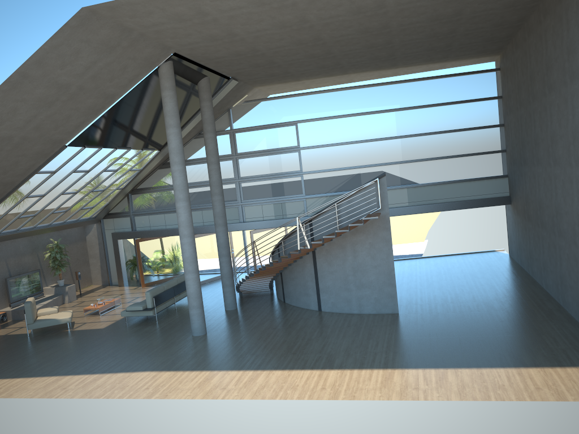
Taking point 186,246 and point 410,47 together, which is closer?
point 186,246

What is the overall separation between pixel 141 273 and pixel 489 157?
1396 centimetres

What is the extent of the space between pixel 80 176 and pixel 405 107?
11.1m

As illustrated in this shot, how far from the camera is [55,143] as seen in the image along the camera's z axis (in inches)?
502

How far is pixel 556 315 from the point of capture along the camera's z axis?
1139cm

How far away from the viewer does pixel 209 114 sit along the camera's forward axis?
14643 mm

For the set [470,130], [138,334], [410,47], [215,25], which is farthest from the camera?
[470,130]

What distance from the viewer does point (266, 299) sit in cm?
1597

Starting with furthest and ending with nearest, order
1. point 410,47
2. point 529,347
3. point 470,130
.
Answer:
point 470,130
point 410,47
point 529,347

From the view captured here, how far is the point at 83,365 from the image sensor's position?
11.6 metres

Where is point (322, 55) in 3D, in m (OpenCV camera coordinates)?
(0.93, -4.62, 14.34)

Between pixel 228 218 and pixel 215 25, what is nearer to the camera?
pixel 215 25

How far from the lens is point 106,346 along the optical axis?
12840 millimetres

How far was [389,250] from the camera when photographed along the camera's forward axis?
12767 mm

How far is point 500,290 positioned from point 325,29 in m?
8.46

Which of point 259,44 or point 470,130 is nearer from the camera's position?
point 259,44

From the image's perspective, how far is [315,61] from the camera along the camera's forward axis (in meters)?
15.0

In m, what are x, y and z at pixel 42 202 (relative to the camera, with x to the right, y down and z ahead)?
(-7.76, -0.45, 15.73)

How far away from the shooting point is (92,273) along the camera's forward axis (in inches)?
864

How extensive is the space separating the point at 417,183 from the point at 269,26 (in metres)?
9.06

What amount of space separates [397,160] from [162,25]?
10.2 metres

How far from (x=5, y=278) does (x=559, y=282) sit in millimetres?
17286

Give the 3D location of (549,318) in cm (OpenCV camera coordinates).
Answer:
(583, 228, 1125)
